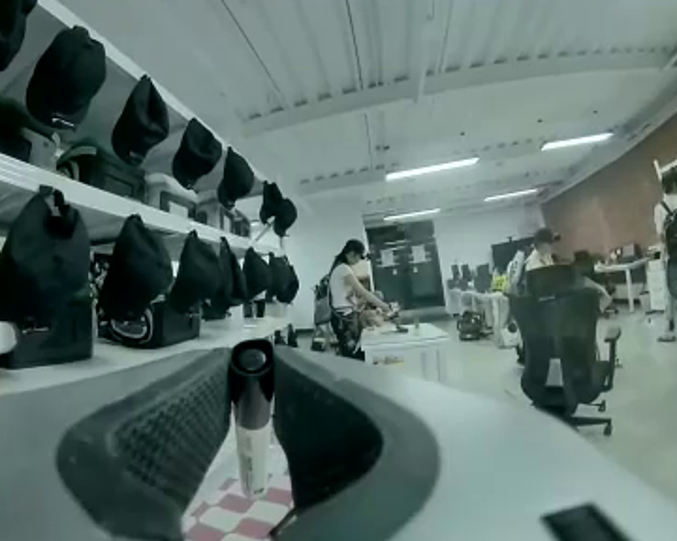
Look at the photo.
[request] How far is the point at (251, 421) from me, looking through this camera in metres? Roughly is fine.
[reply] ~0.1 m
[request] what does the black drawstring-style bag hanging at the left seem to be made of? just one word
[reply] fabric
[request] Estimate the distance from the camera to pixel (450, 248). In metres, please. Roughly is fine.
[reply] ~4.6 m
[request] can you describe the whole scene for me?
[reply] it's a big indoor workspace with white shelves on the left lined with hanging black bags, and a gripper in the foreground holding a dark and pale cylindrical object. a few people are around the room, including one with a backpack working at a white table. there's also a black office chair on the right and long lights on the ceiling.
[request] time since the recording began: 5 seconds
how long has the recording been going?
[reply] it's been going for 5 seconds.
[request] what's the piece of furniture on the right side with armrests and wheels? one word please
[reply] chair
